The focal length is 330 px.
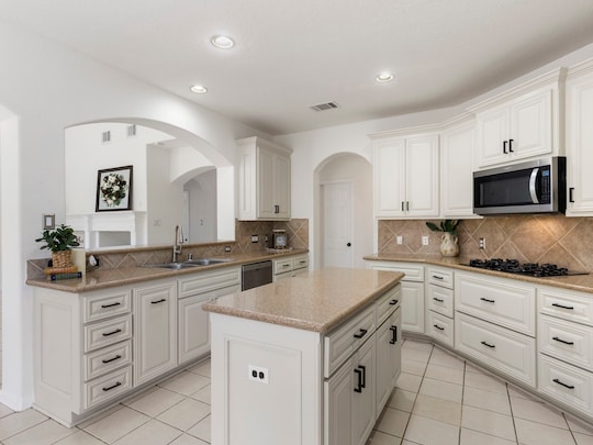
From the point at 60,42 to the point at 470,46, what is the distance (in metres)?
3.20

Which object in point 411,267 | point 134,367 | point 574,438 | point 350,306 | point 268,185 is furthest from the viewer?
point 268,185

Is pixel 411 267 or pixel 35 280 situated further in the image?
pixel 411 267

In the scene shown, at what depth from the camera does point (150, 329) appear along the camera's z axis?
103 inches

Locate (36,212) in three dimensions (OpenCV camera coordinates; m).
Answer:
(-1.92, -0.07, 2.41)

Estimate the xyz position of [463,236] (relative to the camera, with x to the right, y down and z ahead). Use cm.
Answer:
(196, 17, 386)

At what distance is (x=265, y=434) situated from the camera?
4.85 feet

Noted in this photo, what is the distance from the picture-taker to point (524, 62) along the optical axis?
2.90 meters

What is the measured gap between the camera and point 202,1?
208 centimetres

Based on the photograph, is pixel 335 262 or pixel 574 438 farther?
pixel 335 262

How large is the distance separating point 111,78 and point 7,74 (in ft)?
2.56

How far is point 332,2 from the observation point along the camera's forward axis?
2096 mm

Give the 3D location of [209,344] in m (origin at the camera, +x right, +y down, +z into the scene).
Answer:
(-0.86, 1.20, 3.23)

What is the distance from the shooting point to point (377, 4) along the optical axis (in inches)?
83.5

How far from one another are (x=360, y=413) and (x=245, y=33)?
2594 millimetres

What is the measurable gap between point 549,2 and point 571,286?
1.84 metres

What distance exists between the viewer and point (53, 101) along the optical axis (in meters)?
2.52

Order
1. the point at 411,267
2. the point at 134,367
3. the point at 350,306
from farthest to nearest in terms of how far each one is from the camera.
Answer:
the point at 411,267 > the point at 134,367 > the point at 350,306

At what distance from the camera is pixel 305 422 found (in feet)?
4.53

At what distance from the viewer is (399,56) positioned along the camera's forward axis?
2.77 metres

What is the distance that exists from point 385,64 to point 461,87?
3.45 ft

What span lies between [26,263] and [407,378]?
10.3ft

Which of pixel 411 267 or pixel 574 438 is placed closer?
pixel 574 438
